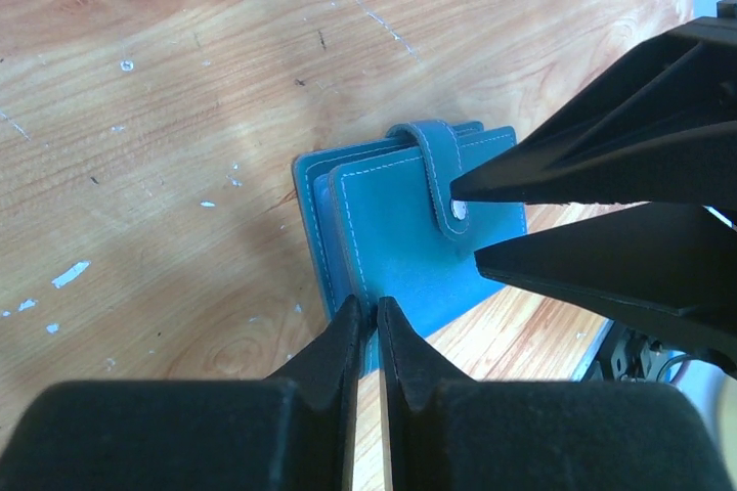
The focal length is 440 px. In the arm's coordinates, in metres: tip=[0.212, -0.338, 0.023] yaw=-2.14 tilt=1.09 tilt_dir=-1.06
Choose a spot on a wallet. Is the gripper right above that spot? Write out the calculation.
Wallet: at (395, 237)
Going straight down, the gripper lands at: (342, 300)
Gap right in the image ≈ 0.004 m
Gap up in the image ≈ 0.023 m
Image right, in the arm's axes = (cos(yaw), sin(yaw)) = (cos(-2.14), sin(-2.14)) = (-0.539, -0.842)
Image up, in the arm's axes = (-sin(yaw), cos(yaw)) = (0.842, -0.539)
Move = gap right · image right + gap up · image up = 0.004 · (-0.539, -0.842) + 0.023 · (0.842, -0.539) = (0.017, -0.016) m
New position = tip + move = (0.212, -0.338) + (0.017, -0.016) = (0.229, -0.354) m
Distance to move = √(0.017² + (-0.016)²) = 0.023 m
Lined up (within 0.02 m)? 0.023 ≥ 0.02, so no
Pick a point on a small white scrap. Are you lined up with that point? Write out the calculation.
Small white scrap: at (76, 270)
Going straight down, the gripper lands at: (342, 300)
Gap right in the image ≈ -0.083 m
Gap up in the image ≈ 0.011 m
Image right, in the arm's axes = (cos(yaw), sin(yaw)) = (cos(-2.14), sin(-2.14)) = (-0.539, -0.842)
Image up, in the arm's axes = (-sin(yaw), cos(yaw)) = (0.842, -0.539)
Move = gap right · image right + gap up · image up = -0.083 · (-0.539, -0.842) + 0.011 · (0.842, -0.539) = (0.054, 0.064) m
New position = tip + move = (0.212, -0.338) + (0.054, 0.064) = (0.266, -0.274) m
Distance to move = √(0.054² + 0.064²) = 0.084 m
Lined up (within 0.02 m)? 0.084 ≥ 0.02, so no
